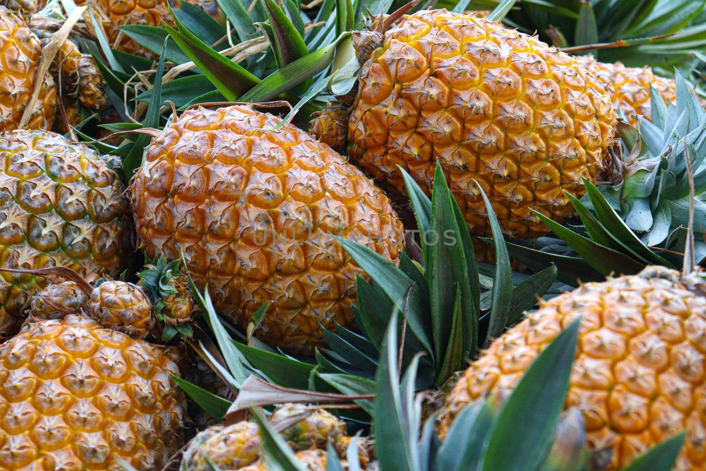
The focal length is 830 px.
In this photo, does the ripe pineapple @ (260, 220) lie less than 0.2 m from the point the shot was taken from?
no
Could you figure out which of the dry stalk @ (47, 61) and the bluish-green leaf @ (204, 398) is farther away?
the dry stalk
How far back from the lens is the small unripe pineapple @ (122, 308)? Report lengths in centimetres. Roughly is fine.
44 cm
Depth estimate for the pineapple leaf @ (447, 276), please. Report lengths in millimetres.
404 mm
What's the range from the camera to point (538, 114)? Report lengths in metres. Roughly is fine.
0.47 m
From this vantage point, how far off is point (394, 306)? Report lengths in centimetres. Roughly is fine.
42 cm
